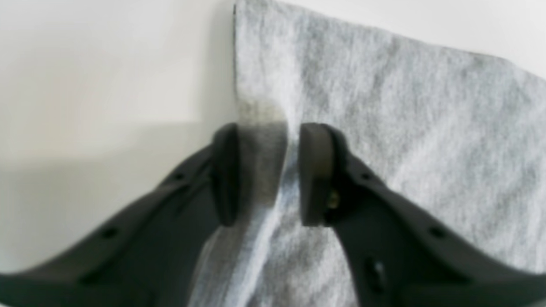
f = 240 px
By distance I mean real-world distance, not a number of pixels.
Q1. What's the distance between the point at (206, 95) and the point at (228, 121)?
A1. My estimate is 0.018 m.

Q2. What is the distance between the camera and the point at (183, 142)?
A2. Around 0.120 m.

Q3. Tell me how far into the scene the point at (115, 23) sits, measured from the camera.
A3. 0.127 m or so.

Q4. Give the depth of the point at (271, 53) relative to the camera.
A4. About 0.124 m from the camera.

